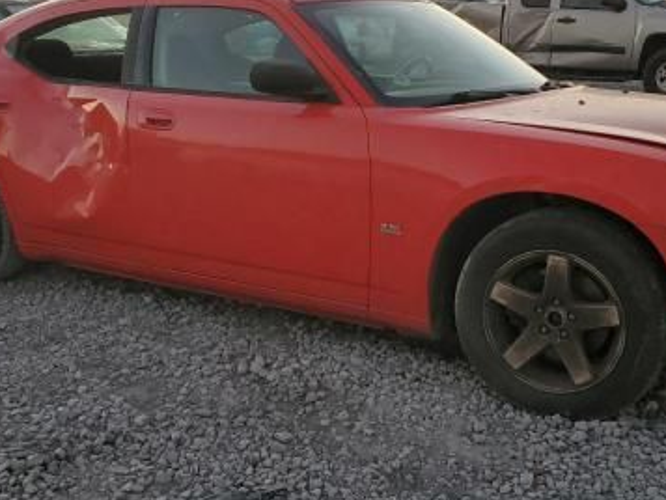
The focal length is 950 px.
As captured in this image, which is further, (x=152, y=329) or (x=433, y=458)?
(x=152, y=329)

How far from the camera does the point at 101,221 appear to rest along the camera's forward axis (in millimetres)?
4440

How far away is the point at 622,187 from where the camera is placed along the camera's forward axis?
123 inches

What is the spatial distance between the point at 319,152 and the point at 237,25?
81 centimetres

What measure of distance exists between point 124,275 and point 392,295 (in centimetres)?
151

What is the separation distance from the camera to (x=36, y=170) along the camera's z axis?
4.61m

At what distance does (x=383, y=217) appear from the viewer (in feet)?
11.8

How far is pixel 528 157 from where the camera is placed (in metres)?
3.30

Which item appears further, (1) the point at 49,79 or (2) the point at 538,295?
(1) the point at 49,79

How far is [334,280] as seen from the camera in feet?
12.4

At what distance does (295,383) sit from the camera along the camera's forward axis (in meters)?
3.76

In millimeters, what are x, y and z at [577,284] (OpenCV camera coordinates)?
(852, 120, 3298)

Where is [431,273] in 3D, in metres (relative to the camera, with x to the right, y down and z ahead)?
(0.37, 0.09, 3.55)

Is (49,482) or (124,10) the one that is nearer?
(49,482)

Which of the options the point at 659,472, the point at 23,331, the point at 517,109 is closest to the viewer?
the point at 659,472

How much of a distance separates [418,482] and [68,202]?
2.35 m

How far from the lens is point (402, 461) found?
10.4 feet

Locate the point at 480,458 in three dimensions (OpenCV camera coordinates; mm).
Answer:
(490, 689, 3167)

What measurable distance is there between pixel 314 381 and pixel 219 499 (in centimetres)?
90

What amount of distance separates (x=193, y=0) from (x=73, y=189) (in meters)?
1.04

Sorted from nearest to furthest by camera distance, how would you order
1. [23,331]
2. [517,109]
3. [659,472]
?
[659,472] < [517,109] < [23,331]

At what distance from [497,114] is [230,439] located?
1.56 m

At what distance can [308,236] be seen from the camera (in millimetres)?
3797
